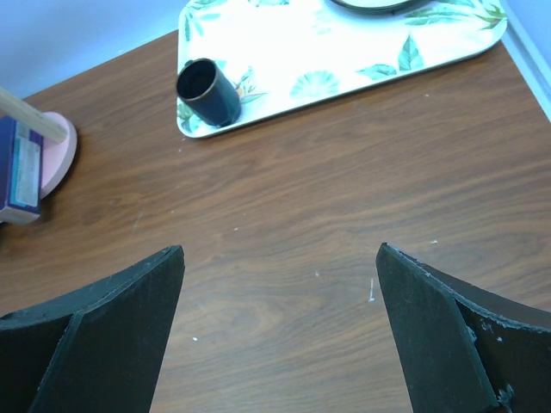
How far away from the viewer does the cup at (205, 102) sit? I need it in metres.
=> 0.426
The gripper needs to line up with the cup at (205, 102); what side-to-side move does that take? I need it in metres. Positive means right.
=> -0.096
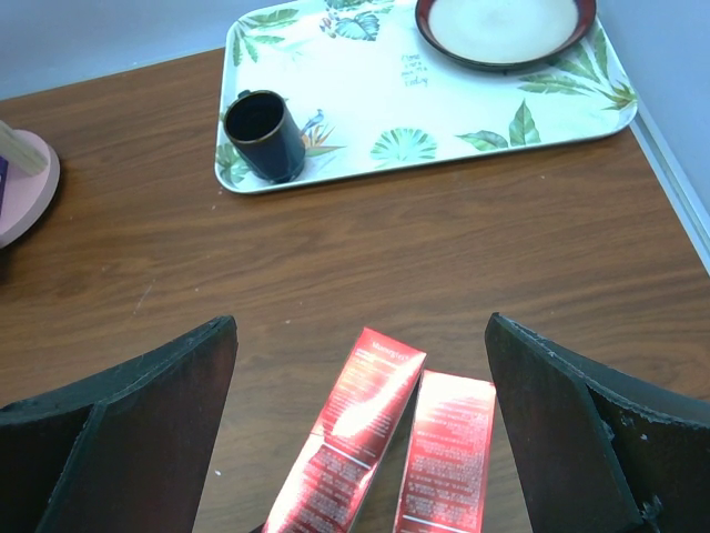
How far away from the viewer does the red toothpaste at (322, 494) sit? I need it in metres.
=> 0.303
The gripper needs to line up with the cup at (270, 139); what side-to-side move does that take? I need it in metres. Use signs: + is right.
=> -0.085
